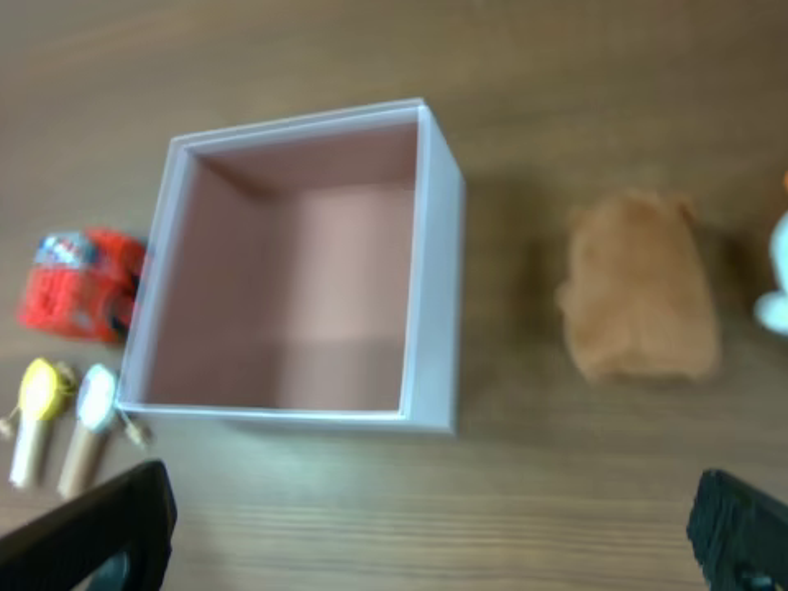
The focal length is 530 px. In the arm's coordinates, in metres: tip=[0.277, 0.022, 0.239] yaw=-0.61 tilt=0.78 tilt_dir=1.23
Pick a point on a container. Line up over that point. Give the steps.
Container: at (294, 330)
Where the gripper would land: (548, 473)
Offset right in the image: about -0.187 m
Offset up in the image: about 0.102 m
Image right, in the arm's axes = (cos(yaw), sin(yaw)) = (cos(-0.61), sin(-0.61)) = (0.820, -0.573)
Image up, in the arm's axes = (-sin(yaw), cos(yaw)) = (0.573, 0.820)
Move = offset right * image right + offset up * image up = -0.187 * (0.820, -0.573) + 0.102 * (0.573, 0.820) = (-0.095, 0.191) m
New position = tip + move = (0.277, 0.022) + (-0.095, 0.191) = (0.182, 0.213) m
Length of the move = sqrt((-0.095)^2 + 0.191^2) = 0.213 m
Lined up already (within 0.02 m)? 0.213 >= 0.02, so no
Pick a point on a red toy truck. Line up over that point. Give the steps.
Red toy truck: at (82, 281)
Where the gripper would land: (548, 473)
Offset right in the image: about -0.345 m
Offset up in the image: about 0.137 m
Image right, in the arm's axes = (cos(yaw), sin(yaw)) = (cos(-0.61), sin(-0.61)) = (0.820, -0.573)
Image up, in the arm's axes = (-sin(yaw), cos(yaw)) = (0.573, 0.820)
Move = offset right * image right + offset up * image up = -0.345 * (0.820, -0.573) + 0.137 * (0.573, 0.820) = (-0.204, 0.310) m
New position = tip + move = (0.277, 0.022) + (-0.204, 0.310) = (0.073, 0.332) m
Length of the move = sqrt((-0.204)^2 + 0.310^2) = 0.371 m
Lined up already (within 0.02 m)? 0.371 >= 0.02, so no
